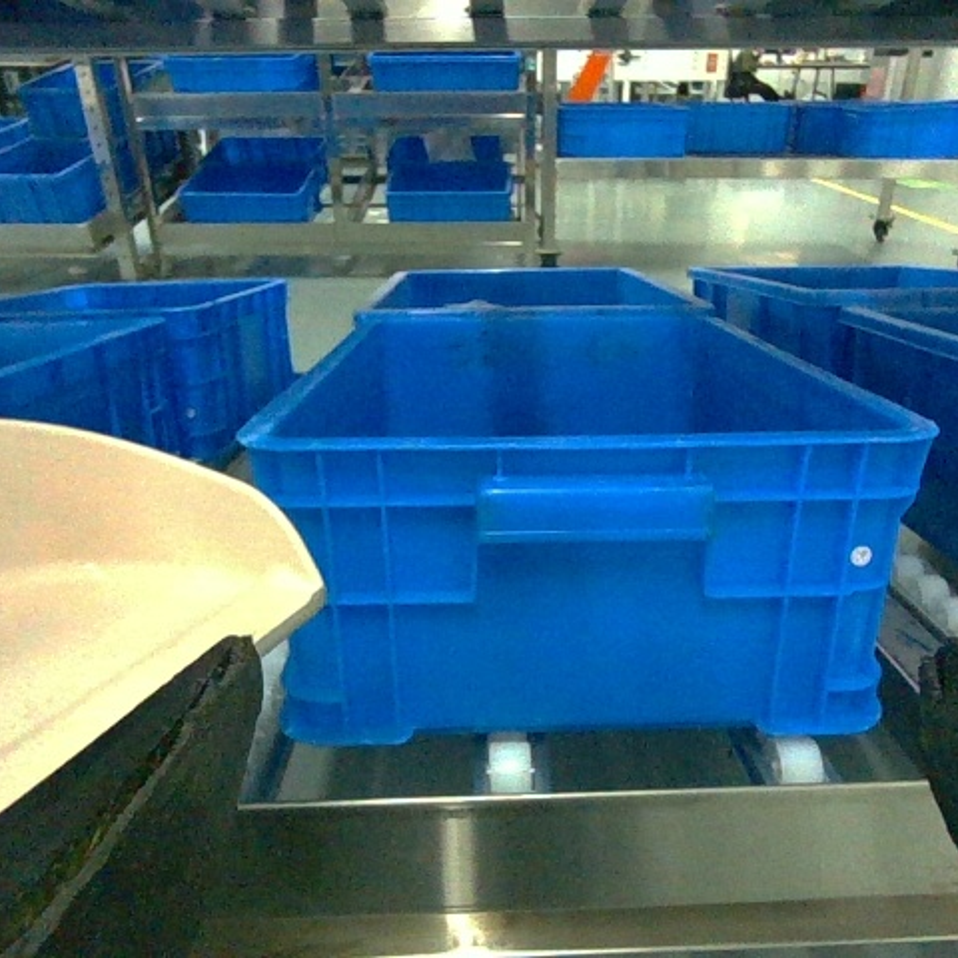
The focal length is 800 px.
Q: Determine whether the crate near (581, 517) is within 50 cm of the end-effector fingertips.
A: yes
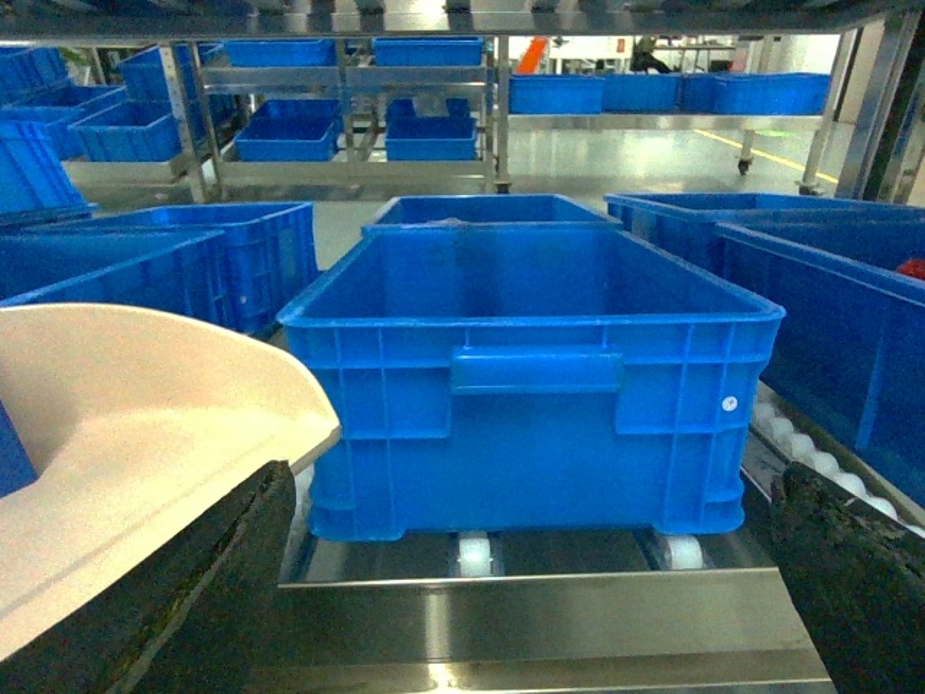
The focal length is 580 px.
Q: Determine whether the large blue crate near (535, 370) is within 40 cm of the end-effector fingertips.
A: yes
